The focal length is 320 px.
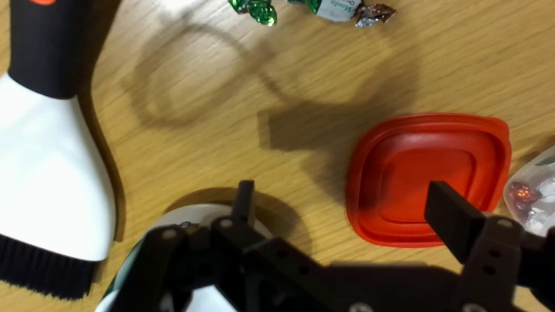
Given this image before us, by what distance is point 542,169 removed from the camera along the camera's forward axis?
227 mm

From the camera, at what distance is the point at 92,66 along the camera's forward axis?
7.85 inches

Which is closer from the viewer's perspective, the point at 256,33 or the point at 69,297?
the point at 256,33

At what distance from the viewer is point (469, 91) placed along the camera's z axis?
0.207m

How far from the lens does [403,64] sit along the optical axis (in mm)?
198

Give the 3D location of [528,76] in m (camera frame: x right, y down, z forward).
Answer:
(0.158, -0.051, 0.202)

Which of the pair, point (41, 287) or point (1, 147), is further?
point (41, 287)

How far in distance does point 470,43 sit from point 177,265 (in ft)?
0.662

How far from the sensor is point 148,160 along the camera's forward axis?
23.3 cm

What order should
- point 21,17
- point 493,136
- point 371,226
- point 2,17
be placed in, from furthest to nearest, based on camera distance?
1. point 371,226
2. point 493,136
3. point 2,17
4. point 21,17

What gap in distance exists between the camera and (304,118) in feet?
0.709

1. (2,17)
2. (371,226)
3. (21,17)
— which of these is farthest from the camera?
(371,226)

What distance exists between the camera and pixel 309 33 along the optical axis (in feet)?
0.621

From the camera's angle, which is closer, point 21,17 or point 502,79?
point 21,17

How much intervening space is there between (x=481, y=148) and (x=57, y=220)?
12.05 inches

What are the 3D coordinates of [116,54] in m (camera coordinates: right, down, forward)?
(-0.101, -0.063, 0.196)

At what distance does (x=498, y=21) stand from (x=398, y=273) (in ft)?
0.569

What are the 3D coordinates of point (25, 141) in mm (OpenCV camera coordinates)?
(-162, -10, 202)

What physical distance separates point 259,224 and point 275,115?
8.0 cm

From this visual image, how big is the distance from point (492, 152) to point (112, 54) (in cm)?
26.5

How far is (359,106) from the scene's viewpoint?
0.212 meters

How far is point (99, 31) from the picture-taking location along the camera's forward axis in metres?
0.189

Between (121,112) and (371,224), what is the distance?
20.5 centimetres
